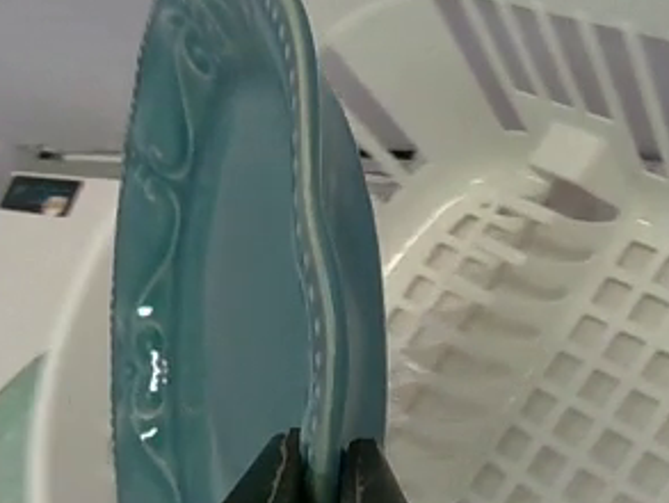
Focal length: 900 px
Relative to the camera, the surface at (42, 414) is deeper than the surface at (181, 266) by 5.2 in.
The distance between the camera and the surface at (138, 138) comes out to 9.6 in.
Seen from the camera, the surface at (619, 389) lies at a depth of 15.9 in.
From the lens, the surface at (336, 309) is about 5.2 in away.
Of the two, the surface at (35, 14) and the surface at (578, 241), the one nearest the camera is the surface at (578, 241).
